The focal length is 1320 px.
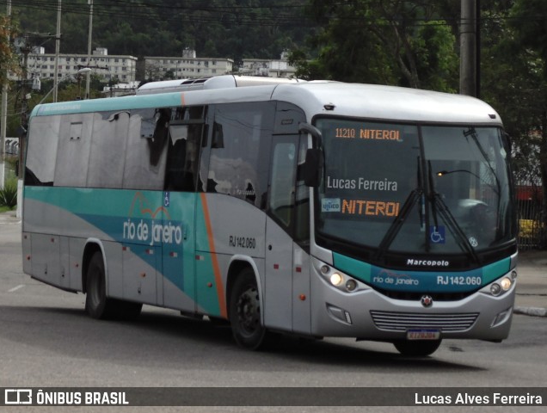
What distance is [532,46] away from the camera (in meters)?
33.3

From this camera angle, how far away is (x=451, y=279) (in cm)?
1364

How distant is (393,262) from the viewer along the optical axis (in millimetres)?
13461

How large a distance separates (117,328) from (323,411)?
8378 mm

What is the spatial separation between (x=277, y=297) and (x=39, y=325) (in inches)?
178

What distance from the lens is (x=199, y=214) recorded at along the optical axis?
15937 millimetres

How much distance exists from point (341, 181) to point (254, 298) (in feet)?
6.05

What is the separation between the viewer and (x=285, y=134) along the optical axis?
14242 mm

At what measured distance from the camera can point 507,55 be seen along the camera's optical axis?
34.8 metres

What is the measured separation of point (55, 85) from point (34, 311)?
197 ft

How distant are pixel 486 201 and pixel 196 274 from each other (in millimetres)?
3815

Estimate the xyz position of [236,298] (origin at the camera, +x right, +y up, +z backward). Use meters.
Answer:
(-0.42, -1.03, -14.91)

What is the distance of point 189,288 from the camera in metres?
16.2

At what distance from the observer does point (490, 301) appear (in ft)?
45.6

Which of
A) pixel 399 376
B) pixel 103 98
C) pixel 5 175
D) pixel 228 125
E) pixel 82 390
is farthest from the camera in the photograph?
pixel 5 175

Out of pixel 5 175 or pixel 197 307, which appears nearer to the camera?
pixel 197 307

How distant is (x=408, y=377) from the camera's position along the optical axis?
12.3m

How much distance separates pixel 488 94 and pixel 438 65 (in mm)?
14225

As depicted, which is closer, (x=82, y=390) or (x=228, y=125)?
(x=82, y=390)

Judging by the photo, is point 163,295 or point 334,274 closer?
point 334,274

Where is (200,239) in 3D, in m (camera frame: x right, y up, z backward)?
(-0.87, -0.40, -15.87)

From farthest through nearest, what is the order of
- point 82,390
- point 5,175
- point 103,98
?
point 5,175 > point 103,98 > point 82,390

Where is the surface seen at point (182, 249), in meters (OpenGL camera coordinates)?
(-1.12, -0.54, -16.36)
